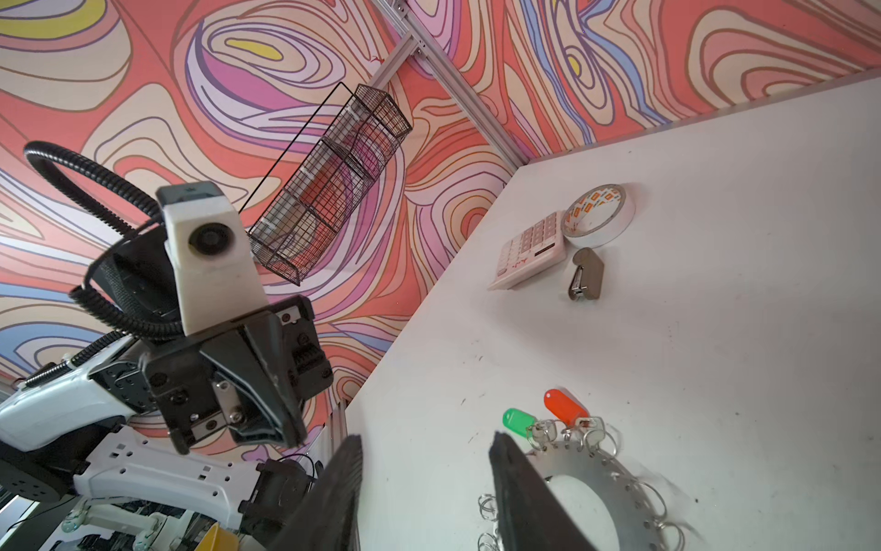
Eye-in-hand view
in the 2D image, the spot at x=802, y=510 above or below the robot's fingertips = below
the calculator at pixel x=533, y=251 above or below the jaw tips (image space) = above
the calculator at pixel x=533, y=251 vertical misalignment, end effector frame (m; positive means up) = -0.096
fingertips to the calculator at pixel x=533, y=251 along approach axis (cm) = 37.5
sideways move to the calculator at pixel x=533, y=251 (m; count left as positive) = -0.176
